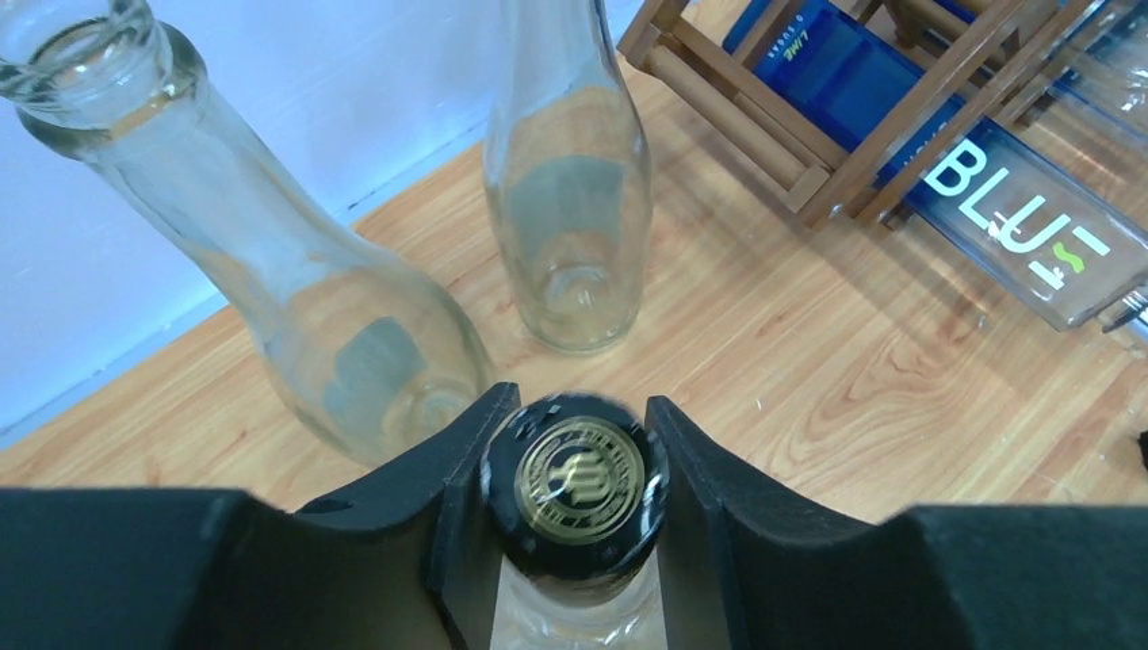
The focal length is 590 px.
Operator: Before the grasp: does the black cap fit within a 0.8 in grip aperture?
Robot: no
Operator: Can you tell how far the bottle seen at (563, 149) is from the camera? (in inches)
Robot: 9.1 in
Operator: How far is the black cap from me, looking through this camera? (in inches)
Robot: 4.1 in
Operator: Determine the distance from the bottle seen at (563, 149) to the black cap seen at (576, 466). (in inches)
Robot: 6.2 in
